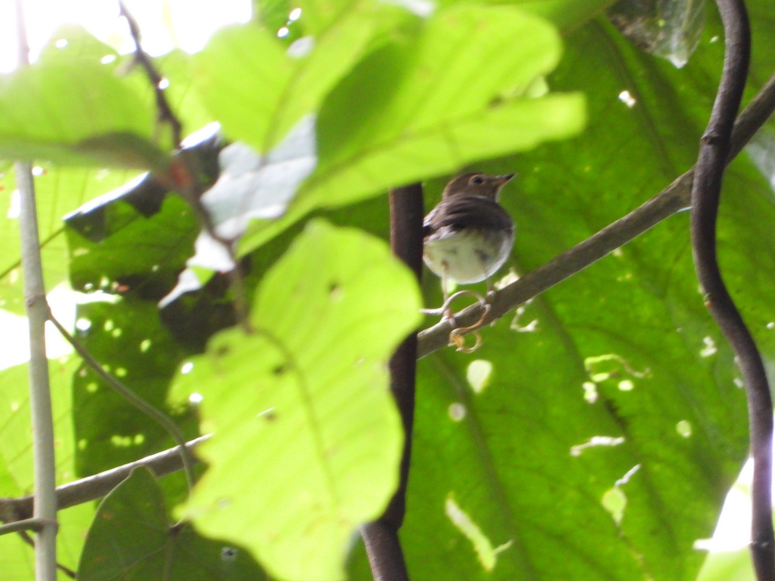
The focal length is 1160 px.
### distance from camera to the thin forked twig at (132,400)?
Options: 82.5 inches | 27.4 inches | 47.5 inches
27.4 inches

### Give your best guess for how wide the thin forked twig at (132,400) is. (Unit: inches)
0.3 inches

